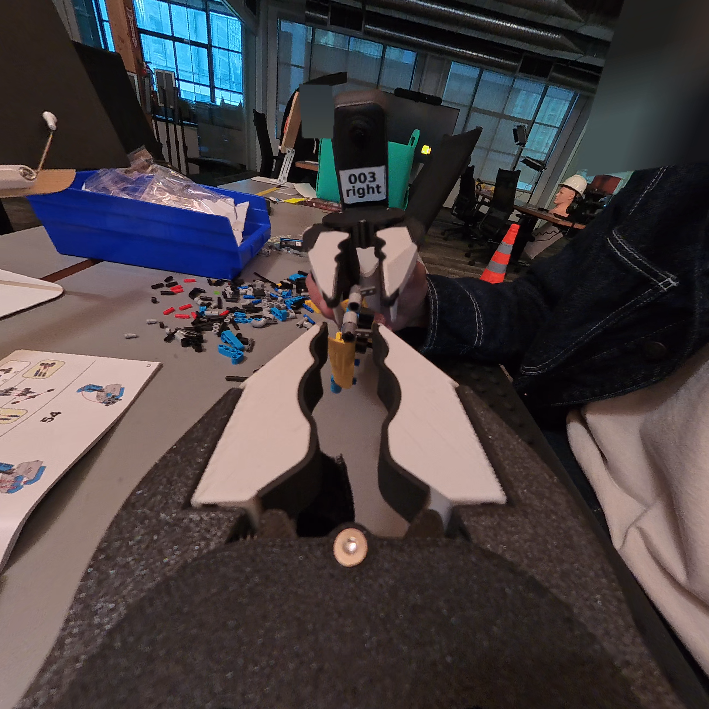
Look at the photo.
closer one (the surface at (168, 461), the surface at (617, 458))	the surface at (168, 461)
the surface at (351, 435) range from camera	27.2 cm
the surface at (610, 441) depth	32.2 cm
closer to viewer the surface at (403, 236) vs the surface at (37, 260)	the surface at (403, 236)
the surface at (573, 202) camera distance	294.3 cm
